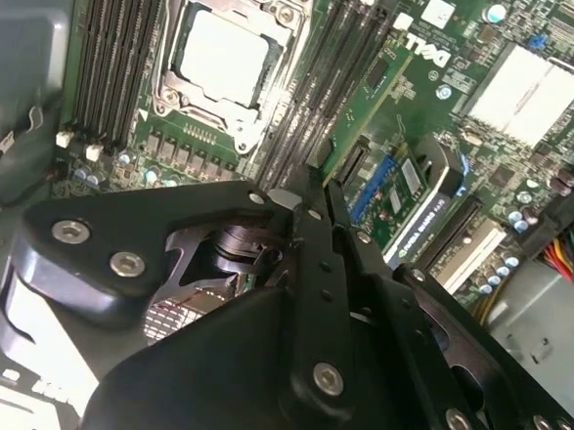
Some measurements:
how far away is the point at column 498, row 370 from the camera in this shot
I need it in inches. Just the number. 3.7
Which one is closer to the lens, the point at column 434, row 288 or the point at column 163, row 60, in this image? point at column 434, row 288
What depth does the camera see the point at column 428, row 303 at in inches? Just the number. 4.5
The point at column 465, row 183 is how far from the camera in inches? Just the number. 9.6
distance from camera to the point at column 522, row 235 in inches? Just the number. 9.8
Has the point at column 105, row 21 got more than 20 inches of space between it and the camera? No
